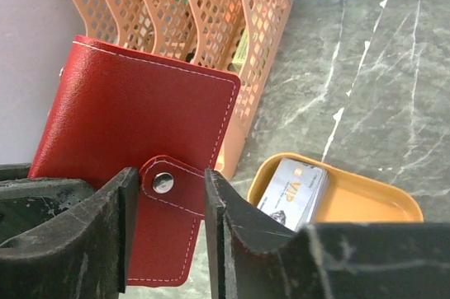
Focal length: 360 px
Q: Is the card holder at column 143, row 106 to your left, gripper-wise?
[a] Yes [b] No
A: [a]
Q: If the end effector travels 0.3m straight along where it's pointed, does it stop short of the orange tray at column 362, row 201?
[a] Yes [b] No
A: [b]
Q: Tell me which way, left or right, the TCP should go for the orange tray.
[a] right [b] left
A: [a]
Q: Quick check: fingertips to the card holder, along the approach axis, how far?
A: 0.016m
